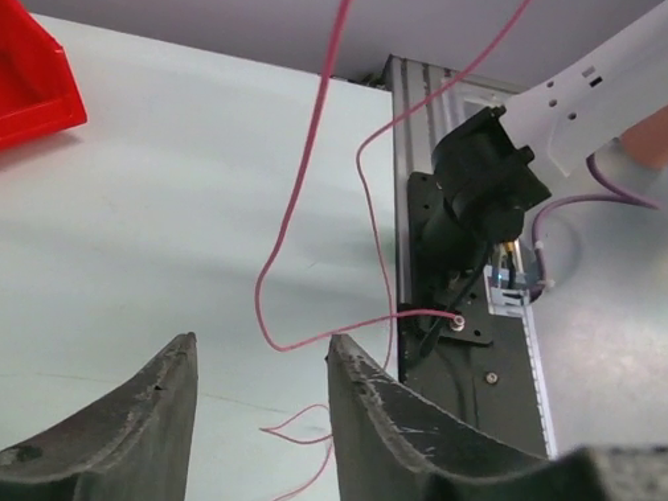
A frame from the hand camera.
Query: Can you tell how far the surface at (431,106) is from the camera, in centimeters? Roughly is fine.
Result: roughly 72 cm
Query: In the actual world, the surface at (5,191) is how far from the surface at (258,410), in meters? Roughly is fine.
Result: roughly 0.30 m
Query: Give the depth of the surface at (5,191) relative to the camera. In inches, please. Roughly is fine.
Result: roughly 19 in
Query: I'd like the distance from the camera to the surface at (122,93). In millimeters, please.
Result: roughly 598 mm
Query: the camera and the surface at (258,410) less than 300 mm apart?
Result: no
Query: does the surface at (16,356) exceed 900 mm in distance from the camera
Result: no
